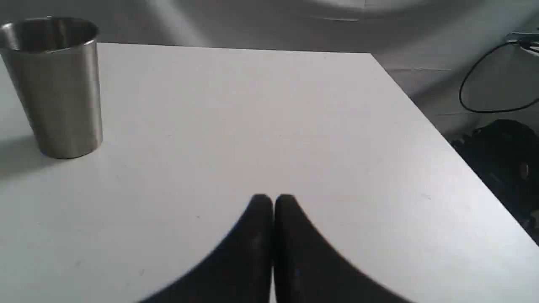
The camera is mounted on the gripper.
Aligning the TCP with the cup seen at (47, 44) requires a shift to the left.
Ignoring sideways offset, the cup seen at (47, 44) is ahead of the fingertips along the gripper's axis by 0.289 m.
